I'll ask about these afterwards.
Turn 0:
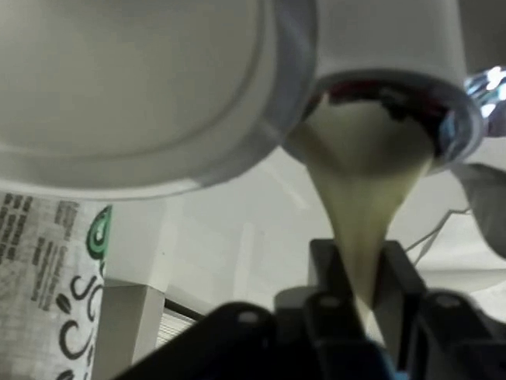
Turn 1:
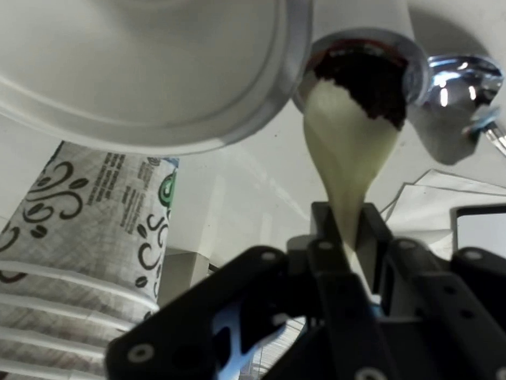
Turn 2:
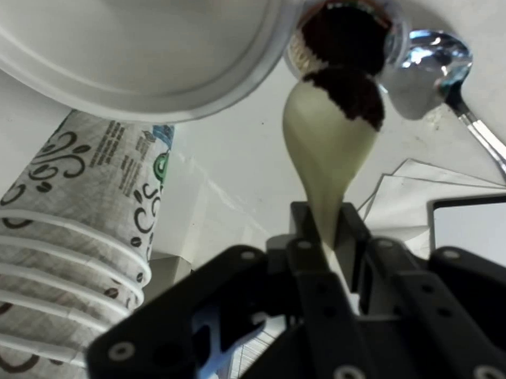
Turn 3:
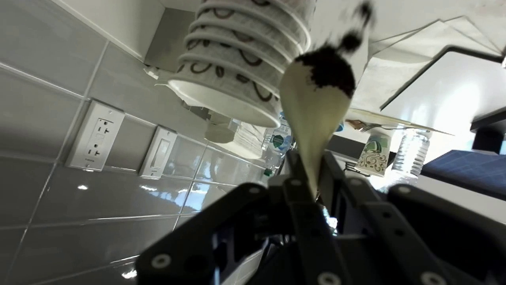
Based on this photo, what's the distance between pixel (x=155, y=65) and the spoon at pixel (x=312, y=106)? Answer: It comes to 421 millimeters.
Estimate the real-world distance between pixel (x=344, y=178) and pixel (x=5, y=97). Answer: Approximately 430 millimeters.
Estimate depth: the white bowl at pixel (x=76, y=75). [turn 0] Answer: It's roughly 167 millimeters from the lens.
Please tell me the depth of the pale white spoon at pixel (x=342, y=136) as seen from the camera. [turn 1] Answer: 150 millimeters.
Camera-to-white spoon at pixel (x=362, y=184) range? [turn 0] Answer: 148 millimeters.
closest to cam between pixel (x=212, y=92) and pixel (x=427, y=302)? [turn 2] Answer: Looks like pixel (x=427, y=302).
